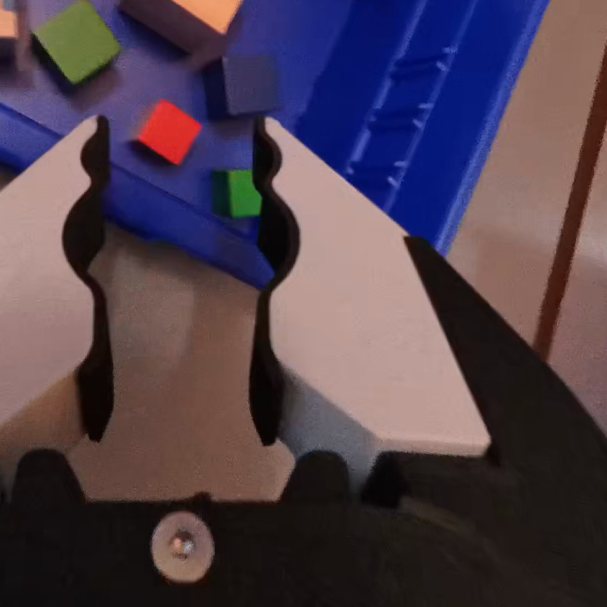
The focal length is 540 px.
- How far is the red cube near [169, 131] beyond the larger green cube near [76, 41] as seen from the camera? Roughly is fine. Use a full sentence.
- Along the depth axis, the red cube near [169, 131] lies beyond the larger green cube near [76, 41] by 3 cm.
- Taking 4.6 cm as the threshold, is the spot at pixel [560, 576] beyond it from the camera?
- Yes.
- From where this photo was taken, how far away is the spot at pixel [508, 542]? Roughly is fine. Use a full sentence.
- The spot at pixel [508, 542] lies at roughly 7 cm from the camera.
